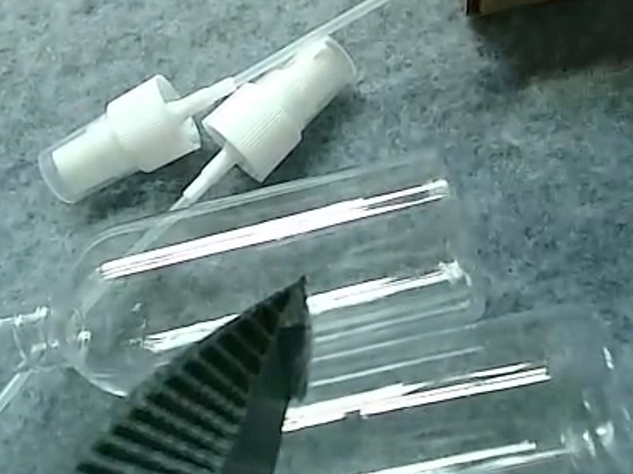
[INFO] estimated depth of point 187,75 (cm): 21.8
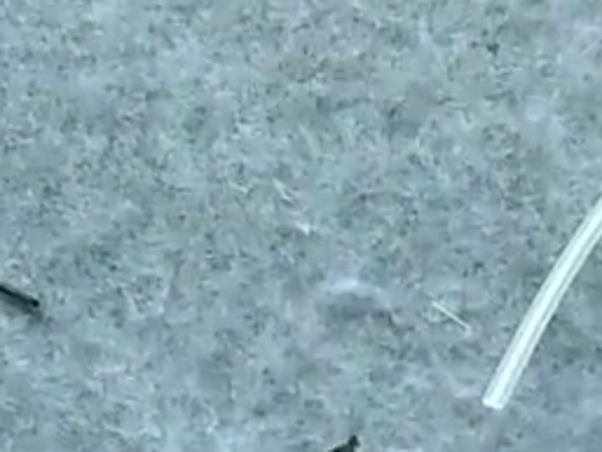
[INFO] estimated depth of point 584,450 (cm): 14.5
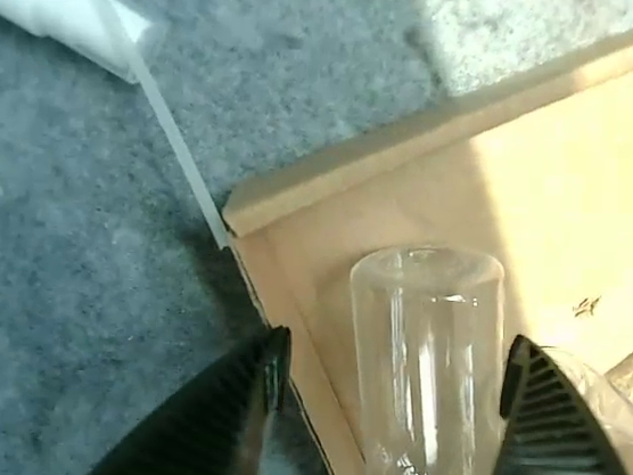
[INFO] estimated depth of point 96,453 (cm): 17.7
